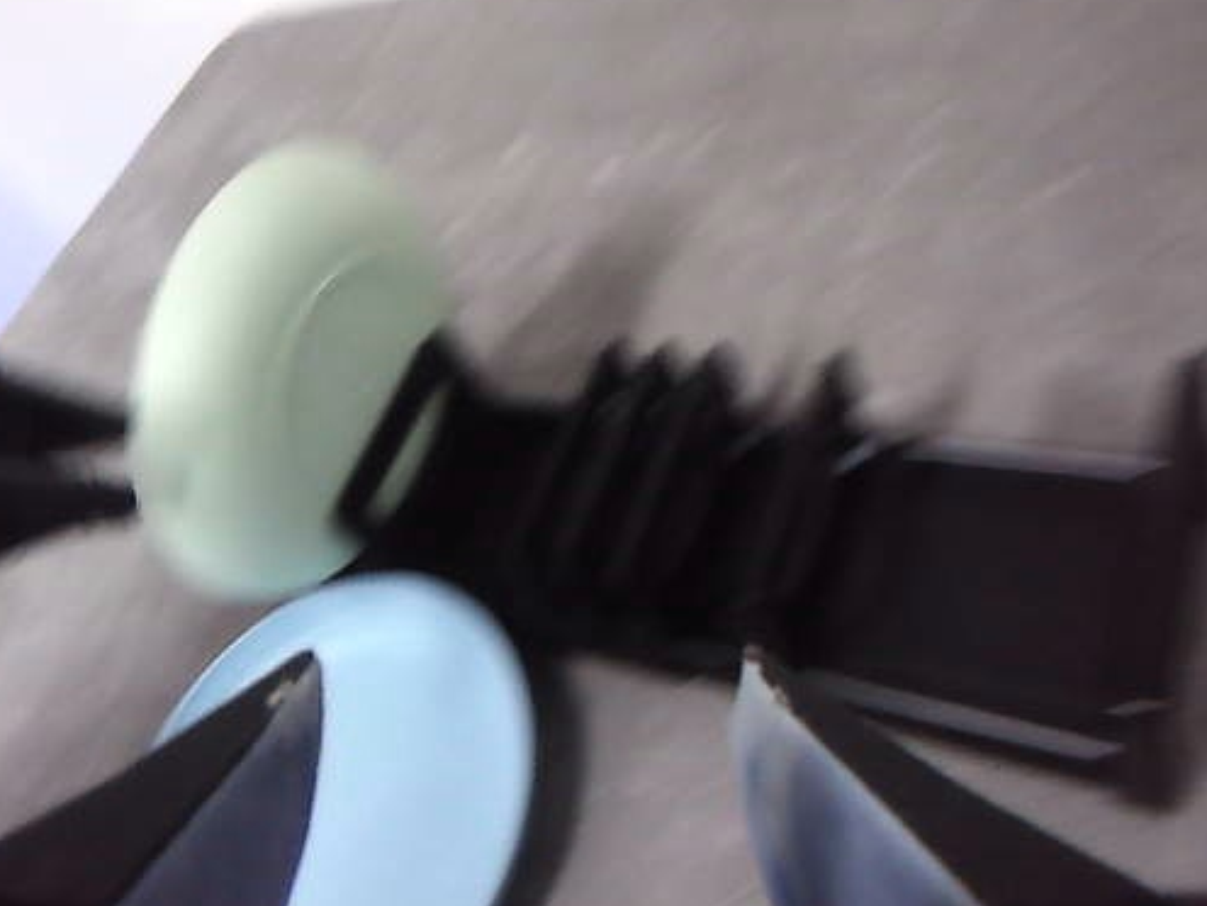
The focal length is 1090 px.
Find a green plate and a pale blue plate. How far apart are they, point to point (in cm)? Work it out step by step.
Green plate: at (300, 298), depth ≈ 41.5 cm
Pale blue plate: at (429, 724), depth ≈ 47.6 cm
Offset in the image plane ≈ 18.1 cm
Depth offset = 47.6 - 41.5 = 6.1 cm
Straight-line distance = √(offset in the image plane² + depth offset²) = √(18.1² + 6.1²) = 19.1 cm
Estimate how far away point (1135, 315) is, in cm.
42.9
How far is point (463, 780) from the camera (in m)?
0.451
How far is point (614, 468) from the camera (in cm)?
40.6
